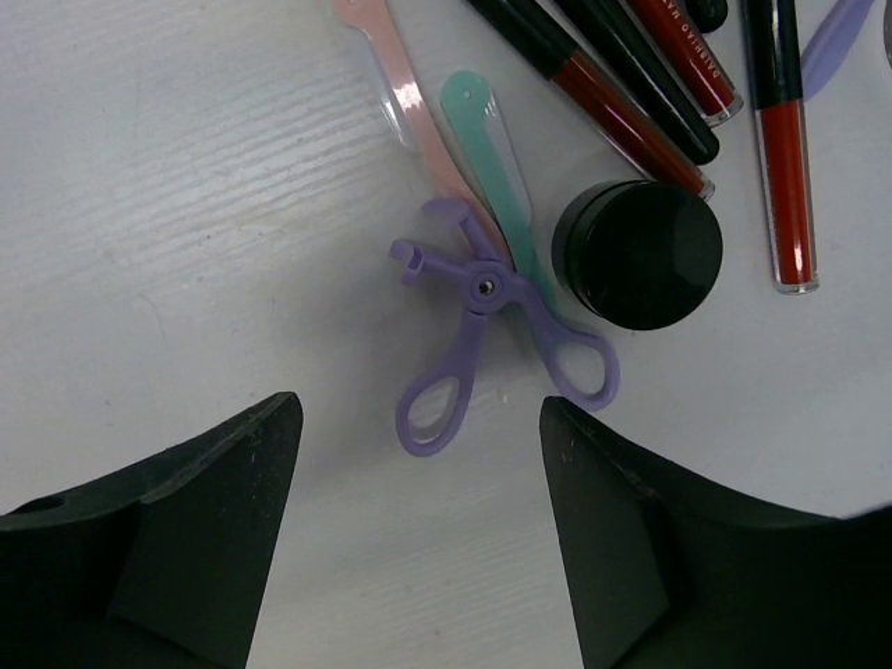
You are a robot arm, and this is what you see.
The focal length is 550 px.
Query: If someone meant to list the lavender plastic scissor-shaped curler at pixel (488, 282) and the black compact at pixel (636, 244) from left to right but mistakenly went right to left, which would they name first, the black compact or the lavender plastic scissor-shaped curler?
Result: the black compact
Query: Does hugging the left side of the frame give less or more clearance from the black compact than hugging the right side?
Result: more
